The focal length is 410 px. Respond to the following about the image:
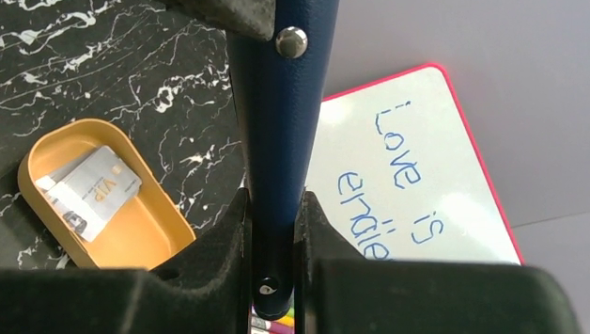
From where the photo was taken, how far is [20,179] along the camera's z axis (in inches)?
14.21

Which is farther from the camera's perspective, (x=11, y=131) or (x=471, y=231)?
(x=471, y=231)

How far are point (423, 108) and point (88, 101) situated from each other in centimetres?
44.7

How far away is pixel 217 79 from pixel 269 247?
1.754 ft

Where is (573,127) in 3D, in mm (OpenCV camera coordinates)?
(421, -60, 603)

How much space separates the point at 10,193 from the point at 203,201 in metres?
0.21

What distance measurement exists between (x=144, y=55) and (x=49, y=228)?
25.1cm

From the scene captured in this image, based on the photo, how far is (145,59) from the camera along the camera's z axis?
1.704 feet

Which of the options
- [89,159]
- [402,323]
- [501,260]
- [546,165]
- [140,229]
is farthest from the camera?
[546,165]

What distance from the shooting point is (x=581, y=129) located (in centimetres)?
60.1

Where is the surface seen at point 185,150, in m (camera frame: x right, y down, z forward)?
(-0.140, -0.022, 0.524)

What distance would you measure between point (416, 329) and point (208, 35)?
643mm

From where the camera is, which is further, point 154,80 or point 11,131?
point 154,80

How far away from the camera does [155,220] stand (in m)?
0.45

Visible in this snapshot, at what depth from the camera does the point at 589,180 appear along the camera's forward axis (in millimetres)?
651

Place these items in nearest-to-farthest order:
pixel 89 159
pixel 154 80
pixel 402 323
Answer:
pixel 402 323, pixel 89 159, pixel 154 80

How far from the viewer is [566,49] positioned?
0.54 m

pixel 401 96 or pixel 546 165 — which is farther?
pixel 546 165

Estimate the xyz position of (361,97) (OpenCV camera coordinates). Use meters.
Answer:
(0.099, -0.105, 0.607)

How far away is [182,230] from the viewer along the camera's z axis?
449 millimetres

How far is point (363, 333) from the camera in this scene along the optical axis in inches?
1.21

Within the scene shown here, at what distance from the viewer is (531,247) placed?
701mm

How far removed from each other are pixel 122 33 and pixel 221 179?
224mm
